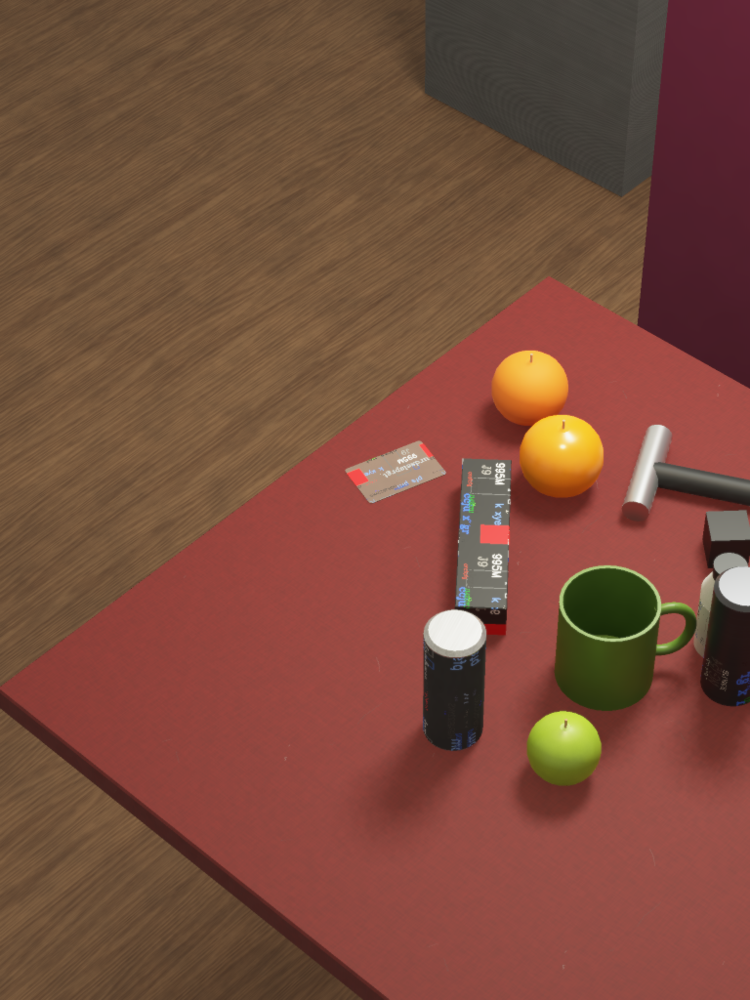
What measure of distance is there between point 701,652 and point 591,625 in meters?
0.103

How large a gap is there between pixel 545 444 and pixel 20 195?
6.280 ft

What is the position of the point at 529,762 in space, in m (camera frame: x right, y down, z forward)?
(0.133, 0.225, 1.932)

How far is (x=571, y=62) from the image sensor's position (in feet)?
12.181

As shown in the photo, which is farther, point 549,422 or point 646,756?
point 549,422

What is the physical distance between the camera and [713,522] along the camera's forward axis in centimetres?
211.1

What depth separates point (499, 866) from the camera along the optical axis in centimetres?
188.8

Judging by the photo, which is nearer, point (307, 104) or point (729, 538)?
point (729, 538)

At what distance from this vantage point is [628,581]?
6.566 feet

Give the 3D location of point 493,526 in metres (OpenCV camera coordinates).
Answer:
(0.111, 0.025, 2.111)

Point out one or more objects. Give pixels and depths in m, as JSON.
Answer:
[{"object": "card", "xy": [395, 472], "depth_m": 2.216}, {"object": "box", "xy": [484, 542], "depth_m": 2.098}]

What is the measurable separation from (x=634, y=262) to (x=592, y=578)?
1.767m

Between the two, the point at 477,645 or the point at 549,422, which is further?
the point at 549,422

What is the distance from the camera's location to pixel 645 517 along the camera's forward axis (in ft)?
7.082

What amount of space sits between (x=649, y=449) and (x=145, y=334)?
5.045ft

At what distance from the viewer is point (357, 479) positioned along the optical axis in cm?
221.0

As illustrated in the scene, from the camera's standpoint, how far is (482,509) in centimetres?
212.8

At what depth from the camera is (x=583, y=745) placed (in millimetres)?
1910
